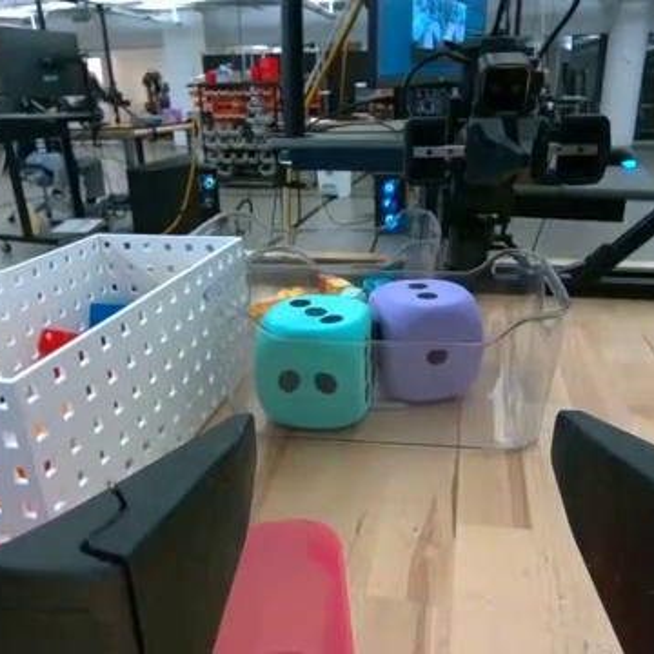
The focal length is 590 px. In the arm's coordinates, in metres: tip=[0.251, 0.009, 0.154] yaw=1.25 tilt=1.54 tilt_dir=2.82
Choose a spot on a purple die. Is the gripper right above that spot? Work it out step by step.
Purple die: at (427, 340)
Spot straight below the gripper: below the image
Error right in the image ≈ 0.043 m
Error up in the image ≈ 0.327 m
Image right, in the arm's axes = (cos(yaw), sin(yaw)) = (cos(1.25), sin(1.25)) = (0.315, 0.949)
Image up, in the arm's axes = (-sin(yaw), cos(yaw)) = (-0.949, 0.315)
Move = error right × image right + error up × image up = 0.043 × (0.315, 0.949) + 0.327 × (-0.949, 0.315) = (-0.297, 0.144) m
Target = tip + move = (0.251, 0.009) + (-0.297, 0.144) = (-0.046, 0.153) m
Length of the move = √((-0.297)² + 0.144²) = 0.330 m
Lined up (within 0.02 m)? 0.330 ≥ 0.02, so no
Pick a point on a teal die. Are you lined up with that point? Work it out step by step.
Teal die: at (313, 360)
Spot straight below the gripper: below the image
Error right in the image ≈ -0.042 m
Error up in the image ≈ 0.285 m
Image right, in the arm's axes = (cos(yaw), sin(yaw)) = (cos(1.25), sin(1.25)) = (0.315, 0.949)
Image up, in the arm's axes = (-sin(yaw), cos(yaw)) = (-0.949, 0.315)
Move = error right × image right + error up × image up = -0.042 × (0.315, 0.949) + 0.285 × (-0.949, 0.315) = (-0.284, 0.050) m
Target = tip + move = (0.251, 0.009) + (-0.284, 0.050) = (-0.033, 0.059) m
Length of the move = √((-0.284)² + 0.050²) = 0.288 m
Lined up (within 0.02 m)? 0.288 ≥ 0.02, so no
